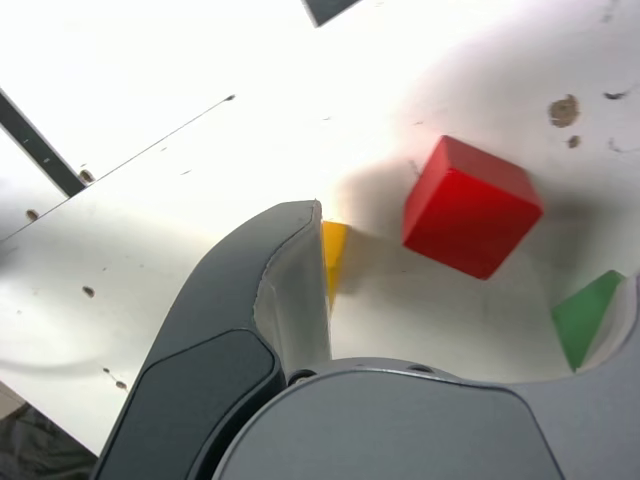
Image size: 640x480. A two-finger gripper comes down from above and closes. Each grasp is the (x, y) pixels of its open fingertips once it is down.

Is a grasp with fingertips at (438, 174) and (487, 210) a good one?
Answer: No

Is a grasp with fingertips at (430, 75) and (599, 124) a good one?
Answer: No

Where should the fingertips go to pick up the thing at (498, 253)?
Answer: [[376, 152], [558, 222]]

